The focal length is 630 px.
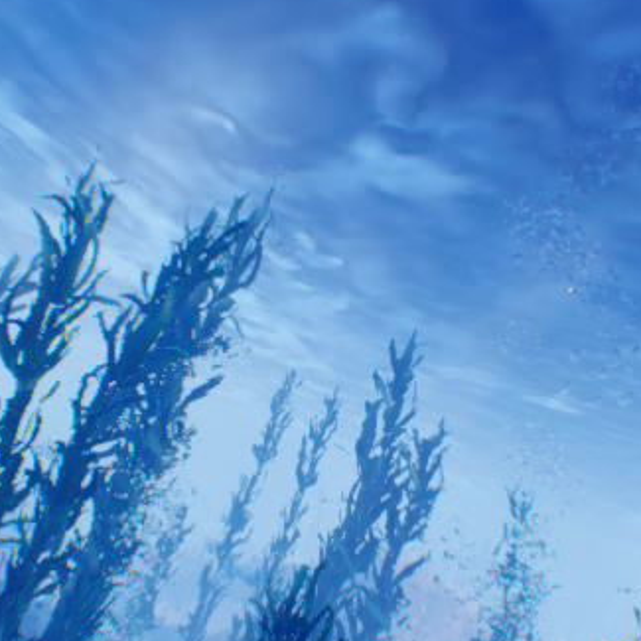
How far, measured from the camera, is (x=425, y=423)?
118ft

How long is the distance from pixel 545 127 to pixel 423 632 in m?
16.8

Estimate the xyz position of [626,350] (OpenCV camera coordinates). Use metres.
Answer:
(8.36, 0.87, 17.06)

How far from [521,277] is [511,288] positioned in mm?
808

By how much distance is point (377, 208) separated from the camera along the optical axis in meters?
15.0

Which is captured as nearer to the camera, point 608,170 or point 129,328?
point 129,328

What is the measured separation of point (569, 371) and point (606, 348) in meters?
2.85

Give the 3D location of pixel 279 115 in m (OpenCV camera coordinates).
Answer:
(-0.81, -4.02, 13.08)

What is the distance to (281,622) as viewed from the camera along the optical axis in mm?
5643

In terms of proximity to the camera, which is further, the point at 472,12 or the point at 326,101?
the point at 326,101

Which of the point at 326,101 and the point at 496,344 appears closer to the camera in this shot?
the point at 326,101

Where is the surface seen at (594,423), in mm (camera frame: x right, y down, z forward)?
(10708, 4081, 24120)

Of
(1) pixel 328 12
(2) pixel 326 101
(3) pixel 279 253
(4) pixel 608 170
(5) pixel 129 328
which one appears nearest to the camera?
(5) pixel 129 328

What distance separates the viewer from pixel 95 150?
17921mm

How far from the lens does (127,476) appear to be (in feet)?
26.9

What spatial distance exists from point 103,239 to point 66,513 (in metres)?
20.7

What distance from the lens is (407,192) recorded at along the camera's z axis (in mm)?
13901

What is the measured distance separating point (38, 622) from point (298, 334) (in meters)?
16.2

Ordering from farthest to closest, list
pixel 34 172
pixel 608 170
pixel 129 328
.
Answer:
1. pixel 34 172
2. pixel 608 170
3. pixel 129 328

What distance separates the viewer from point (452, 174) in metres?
12.7

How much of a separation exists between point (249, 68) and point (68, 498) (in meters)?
8.68

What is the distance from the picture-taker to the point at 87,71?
14.3 meters

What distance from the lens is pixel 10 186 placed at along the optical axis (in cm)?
2351
